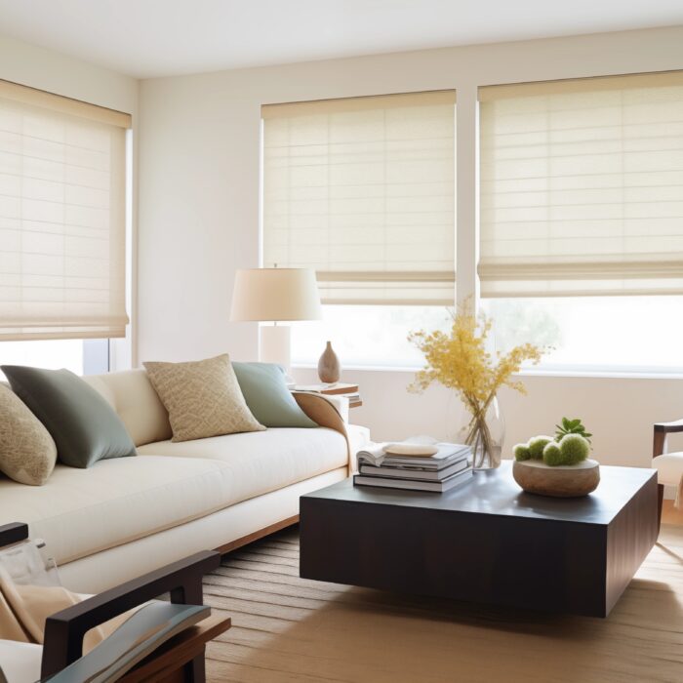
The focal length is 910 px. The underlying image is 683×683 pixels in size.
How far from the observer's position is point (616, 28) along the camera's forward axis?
573cm

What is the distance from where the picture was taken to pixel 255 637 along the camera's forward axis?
9.96 feet

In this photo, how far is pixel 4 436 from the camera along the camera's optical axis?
3.20 meters

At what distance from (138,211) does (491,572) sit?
4.85 m

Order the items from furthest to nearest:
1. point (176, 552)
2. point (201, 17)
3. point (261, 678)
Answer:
point (201, 17)
point (176, 552)
point (261, 678)

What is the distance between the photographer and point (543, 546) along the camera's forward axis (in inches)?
119

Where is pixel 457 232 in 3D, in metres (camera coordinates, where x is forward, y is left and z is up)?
(6.16, -0.79, 0.74)

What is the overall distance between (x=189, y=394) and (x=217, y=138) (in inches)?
118

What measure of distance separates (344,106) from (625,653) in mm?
4506

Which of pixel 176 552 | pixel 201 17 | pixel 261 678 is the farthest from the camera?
pixel 201 17

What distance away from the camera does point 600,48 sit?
5.82m

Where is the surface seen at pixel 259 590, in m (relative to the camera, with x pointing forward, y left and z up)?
(3.57, 0.32, -0.98)

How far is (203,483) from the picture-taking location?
3.59 metres

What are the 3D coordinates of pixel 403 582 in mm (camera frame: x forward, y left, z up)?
(3219, -220, -858)

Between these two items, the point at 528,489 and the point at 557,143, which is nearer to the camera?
the point at 528,489

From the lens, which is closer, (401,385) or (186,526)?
(186,526)

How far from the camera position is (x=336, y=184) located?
650 cm

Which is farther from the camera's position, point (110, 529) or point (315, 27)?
point (315, 27)

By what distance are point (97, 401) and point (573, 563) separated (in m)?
2.01

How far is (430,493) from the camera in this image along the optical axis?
11.3 feet

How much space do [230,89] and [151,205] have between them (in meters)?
1.08

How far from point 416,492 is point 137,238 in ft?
14.0

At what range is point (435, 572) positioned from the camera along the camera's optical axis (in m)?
3.17
